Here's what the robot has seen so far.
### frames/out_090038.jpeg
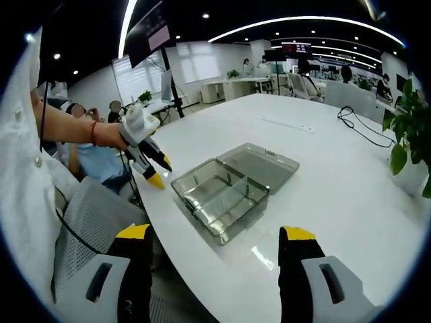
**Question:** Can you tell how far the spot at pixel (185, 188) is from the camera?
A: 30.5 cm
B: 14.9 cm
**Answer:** A

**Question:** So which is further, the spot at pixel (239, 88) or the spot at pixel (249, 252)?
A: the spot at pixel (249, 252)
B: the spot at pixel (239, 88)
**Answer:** B

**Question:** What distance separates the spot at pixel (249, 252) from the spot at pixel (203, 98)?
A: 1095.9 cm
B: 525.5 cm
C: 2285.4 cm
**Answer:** B

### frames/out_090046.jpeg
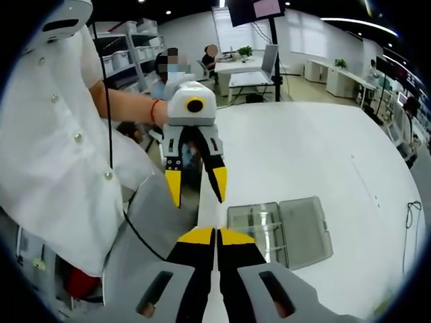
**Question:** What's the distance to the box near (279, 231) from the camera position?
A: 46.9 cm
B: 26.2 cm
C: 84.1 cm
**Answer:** B

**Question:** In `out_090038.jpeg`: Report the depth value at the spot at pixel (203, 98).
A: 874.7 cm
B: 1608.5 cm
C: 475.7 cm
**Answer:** C

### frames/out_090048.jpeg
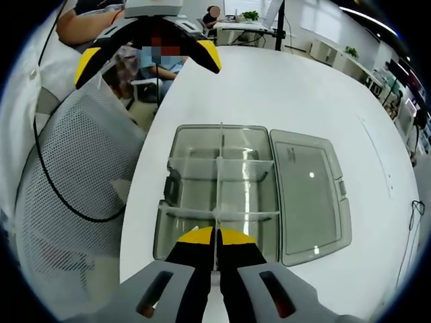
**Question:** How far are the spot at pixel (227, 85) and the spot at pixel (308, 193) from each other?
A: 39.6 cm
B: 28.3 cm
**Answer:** B

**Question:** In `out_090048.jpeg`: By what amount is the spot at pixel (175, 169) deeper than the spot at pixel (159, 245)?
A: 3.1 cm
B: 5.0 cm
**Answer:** B

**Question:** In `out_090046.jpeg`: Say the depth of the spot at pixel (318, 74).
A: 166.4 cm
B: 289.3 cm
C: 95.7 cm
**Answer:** B

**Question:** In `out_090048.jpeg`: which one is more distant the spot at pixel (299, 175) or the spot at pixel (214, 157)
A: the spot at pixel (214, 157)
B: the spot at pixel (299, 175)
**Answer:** A

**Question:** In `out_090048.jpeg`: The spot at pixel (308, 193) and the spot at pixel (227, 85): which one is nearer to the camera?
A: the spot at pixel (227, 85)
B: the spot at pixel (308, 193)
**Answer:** B

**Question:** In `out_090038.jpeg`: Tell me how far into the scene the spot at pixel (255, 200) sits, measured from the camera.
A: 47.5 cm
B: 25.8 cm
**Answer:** B

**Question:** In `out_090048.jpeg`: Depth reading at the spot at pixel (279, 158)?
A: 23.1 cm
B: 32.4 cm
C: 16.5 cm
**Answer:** C

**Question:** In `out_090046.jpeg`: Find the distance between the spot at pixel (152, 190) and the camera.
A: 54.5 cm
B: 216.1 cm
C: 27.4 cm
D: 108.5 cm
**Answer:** C

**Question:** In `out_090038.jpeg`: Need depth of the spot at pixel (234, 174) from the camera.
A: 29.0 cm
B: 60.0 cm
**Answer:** A

